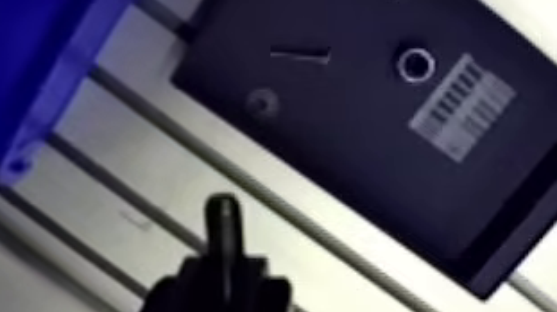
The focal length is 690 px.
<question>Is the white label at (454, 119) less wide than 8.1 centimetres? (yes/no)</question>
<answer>Yes.</answer>
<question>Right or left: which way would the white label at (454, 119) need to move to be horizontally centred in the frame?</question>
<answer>Left.</answer>
